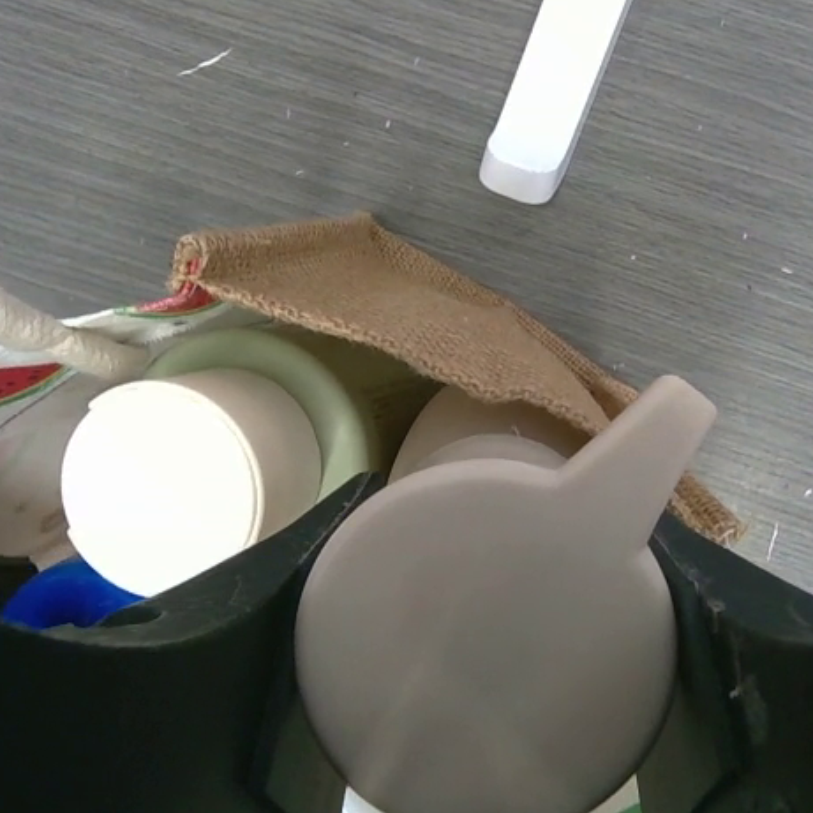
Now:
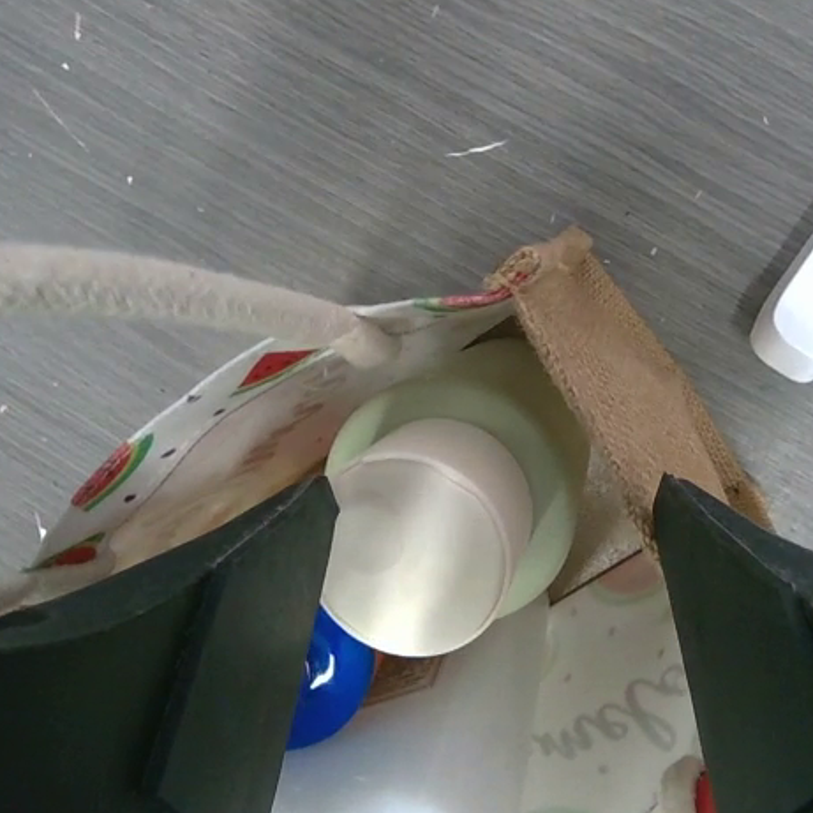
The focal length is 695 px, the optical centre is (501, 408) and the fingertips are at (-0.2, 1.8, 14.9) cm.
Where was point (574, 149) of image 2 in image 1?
[293, 43]
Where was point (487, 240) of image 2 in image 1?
[232, 148]
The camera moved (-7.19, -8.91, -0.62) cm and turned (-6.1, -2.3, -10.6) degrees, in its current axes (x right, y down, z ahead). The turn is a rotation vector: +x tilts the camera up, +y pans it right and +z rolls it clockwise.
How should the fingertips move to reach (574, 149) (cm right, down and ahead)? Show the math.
Match in image 1: (293, 43)
Lens distortion: small
Without the rotation = (293, 43) rotated by (6.1, 2.3, 10.6) degrees = (391, -85)
Disparity in y = -85 - 149 = -234 px
Pixels from centre = -85 - 408 = -493 px
Depth = (focal length * move down - pixels from centre * move ahead) / disparity = (695 * (-8.91) - (-493) * (-0.62)) / (-234) = (-6192.45 - 305.66) / (-234) = -6498.11 / (-234) = 27.8 cm
Right of the camera = (x - centre x) * depth / focal length = (574 - 501) * 27.8 / 695 = 2.9 cm
Down from the camera = (y - centre y) * depth / focal length = (149 - 408) * 27.8 / 695 = -10.4 cm
From the fingertips = (right, down, depth) - fingertips = (2.9, -10.4, 27.8) - (-0.2, 1.8, 14.9) = (3.1, -12.2, 12.9) cm
If I closed now, would that point be between the fingertips? no
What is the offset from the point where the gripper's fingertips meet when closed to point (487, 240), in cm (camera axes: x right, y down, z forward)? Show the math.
Match in image 1: (232, 148)
Lens distortion: small
Without the rotation = (232, 148) rotated by (6.1, 2.3, 10.6) degrees = (312, 19)
Disparity in y = 19 - 240 = -221 px
Pixels from centre = 19 - 408 = -389 px
Depth = (focal length * move down - pixels from centre * move ahead) / disparity = (695 * (-8.91) - (-389) * (-0.62)) / (-221) = (-6192.45 - 241.18) / (-221) = -6433.63 / (-221) = 29.1 cm
Right of the camera = (x - centre x) * depth / focal length = (487 - 501) * 29.1 / 695 = -0.6 cm
Down from the camera = (y - centre y) * depth / focal length = (240 - 408) * 29.1 / 695 = -7.0 cm
From the fingertips = (right, down, depth) - fingertips = (-0.6, -7.0, 29.1) - (-0.2, 1.8, 14.9) = (-0.4, -8.8, 14.2) cm
If I closed now, would that point be between the fingertips? no
